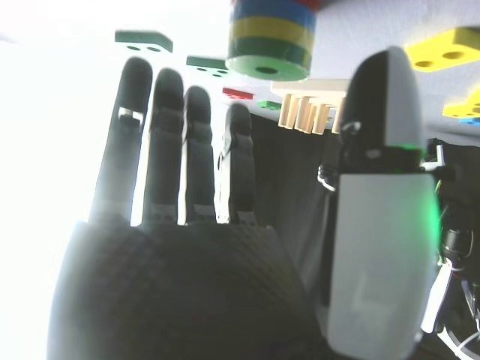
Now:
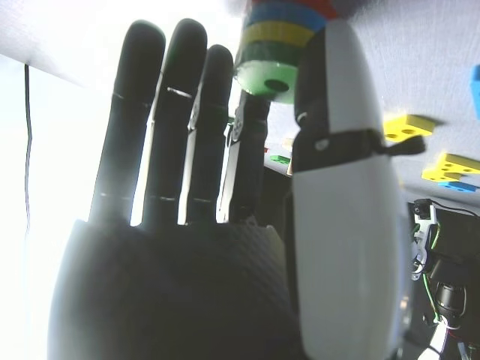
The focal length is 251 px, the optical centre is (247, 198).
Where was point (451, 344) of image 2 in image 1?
[455, 284]
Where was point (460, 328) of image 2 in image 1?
[465, 269]
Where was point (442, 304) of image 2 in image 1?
[447, 247]
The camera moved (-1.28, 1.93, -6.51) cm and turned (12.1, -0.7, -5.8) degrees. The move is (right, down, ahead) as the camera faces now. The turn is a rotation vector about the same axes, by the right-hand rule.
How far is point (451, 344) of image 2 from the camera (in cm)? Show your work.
Match in image 1: (455, 284)
Lens distortion: too large to triangulate
Depth by eye: about 60.5 cm
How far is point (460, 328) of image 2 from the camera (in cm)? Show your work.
Match in image 1: (465, 269)
Lens distortion: too large to triangulate
Depth by eye: about 58.8 cm
